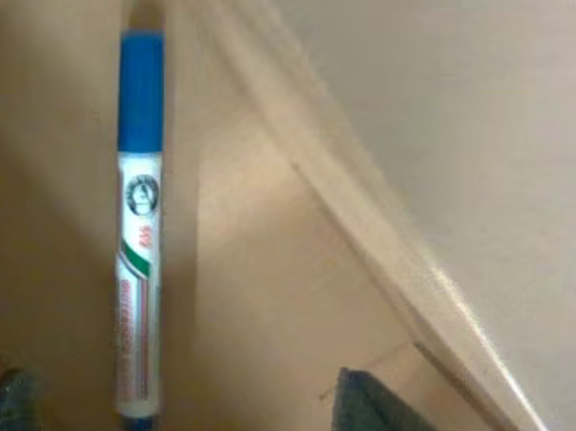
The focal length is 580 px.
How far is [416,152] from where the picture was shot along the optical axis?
4.45 inches

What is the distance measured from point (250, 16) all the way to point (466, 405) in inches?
5.55

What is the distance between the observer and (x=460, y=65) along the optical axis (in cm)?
12.1

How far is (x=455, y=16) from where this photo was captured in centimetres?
12.1

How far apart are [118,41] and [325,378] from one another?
0.15 meters

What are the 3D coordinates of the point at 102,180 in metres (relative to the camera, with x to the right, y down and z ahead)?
(-0.065, -0.012, 0.196)

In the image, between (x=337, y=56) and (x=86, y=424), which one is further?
(x=86, y=424)

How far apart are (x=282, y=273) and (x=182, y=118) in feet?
0.22

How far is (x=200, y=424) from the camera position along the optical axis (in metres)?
0.22

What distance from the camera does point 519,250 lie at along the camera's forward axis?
0.413 ft

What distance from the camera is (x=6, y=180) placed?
19.0 centimetres

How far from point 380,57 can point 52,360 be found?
0.17 meters

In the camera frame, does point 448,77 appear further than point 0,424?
Yes

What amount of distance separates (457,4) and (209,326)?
0.14m

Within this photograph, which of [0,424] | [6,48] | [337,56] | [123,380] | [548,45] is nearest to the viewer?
[0,424]

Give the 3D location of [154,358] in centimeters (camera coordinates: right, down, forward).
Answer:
(-4.9, 5.2, 20.9)

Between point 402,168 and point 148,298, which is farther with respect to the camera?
point 148,298

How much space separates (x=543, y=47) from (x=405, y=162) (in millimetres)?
49

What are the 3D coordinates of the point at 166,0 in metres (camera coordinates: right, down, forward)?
(-0.040, -0.072, 0.186)

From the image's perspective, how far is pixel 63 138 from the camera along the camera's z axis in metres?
0.19

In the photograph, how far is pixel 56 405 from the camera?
0.695ft

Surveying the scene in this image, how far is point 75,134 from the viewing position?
191 millimetres

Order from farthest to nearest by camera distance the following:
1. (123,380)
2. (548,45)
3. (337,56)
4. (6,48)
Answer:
(123,380) → (6,48) → (548,45) → (337,56)
